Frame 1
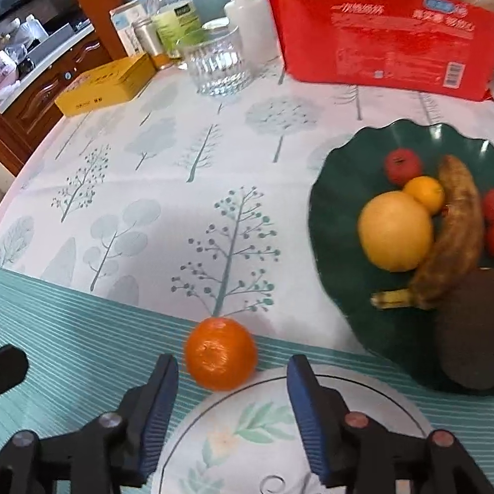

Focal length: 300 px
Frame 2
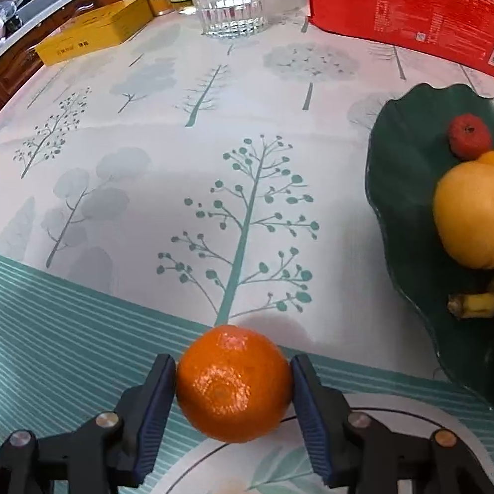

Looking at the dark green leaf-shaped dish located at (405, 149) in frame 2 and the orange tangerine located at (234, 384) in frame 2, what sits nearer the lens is the orange tangerine.
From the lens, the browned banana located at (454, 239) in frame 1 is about 6.1 inches away.
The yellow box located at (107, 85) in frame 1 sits 15.3 inches from the camera.
